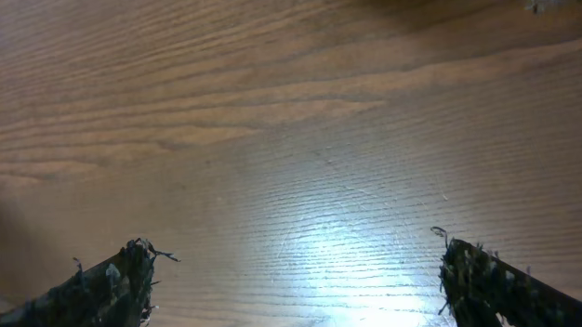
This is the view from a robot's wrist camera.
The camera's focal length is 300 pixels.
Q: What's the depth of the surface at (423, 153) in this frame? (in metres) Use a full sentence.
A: In this image, the depth of the surface at (423, 153) is roughly 0.230 metres.
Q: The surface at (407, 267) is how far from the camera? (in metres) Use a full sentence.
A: Measured from the camera, the surface at (407, 267) is 0.249 metres away.
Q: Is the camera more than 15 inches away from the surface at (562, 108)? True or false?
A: false
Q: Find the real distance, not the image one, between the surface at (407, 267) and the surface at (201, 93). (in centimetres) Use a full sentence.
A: Between the surface at (407, 267) and the surface at (201, 93), the distance is 23.1 centimetres.
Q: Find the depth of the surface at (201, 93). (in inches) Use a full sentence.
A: The camera is separated from the surface at (201, 93) by 10.5 inches.
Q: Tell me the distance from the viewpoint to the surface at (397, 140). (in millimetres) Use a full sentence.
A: From the viewpoint of this photo, the surface at (397, 140) is 233 millimetres away.
